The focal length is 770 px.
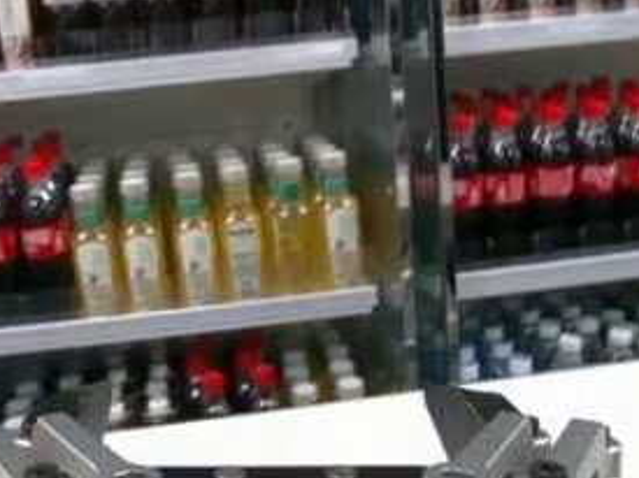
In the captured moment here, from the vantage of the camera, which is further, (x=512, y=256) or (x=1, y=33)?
(x=512, y=256)

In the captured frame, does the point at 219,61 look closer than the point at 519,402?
No

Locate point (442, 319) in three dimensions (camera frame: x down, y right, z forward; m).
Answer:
(0.107, 0.162, 1.067)

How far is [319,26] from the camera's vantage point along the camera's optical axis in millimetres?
1090

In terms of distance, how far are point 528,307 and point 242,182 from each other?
588mm

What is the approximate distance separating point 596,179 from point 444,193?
0.292 meters

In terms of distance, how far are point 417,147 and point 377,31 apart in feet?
0.523

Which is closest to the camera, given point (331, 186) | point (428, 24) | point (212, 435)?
point (212, 435)

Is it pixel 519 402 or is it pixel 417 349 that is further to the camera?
pixel 417 349

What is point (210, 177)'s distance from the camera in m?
1.270

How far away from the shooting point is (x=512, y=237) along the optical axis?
1191mm

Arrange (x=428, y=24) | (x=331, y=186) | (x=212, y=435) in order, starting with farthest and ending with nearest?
1. (x=331, y=186)
2. (x=428, y=24)
3. (x=212, y=435)

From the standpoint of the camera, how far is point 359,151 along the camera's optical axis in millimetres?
1140

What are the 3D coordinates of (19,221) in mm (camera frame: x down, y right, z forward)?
(-24, -422, 1034)

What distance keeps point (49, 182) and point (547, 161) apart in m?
0.724

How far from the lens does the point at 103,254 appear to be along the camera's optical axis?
3.456 feet

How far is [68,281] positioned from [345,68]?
515mm

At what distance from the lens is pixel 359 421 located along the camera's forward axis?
1.937 feet

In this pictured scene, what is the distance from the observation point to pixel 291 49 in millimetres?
1048

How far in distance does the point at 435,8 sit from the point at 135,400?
70.5cm

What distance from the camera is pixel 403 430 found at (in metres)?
0.573

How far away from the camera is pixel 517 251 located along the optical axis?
1194mm

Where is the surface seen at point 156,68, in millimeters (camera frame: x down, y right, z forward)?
(-231, -221, 1013)
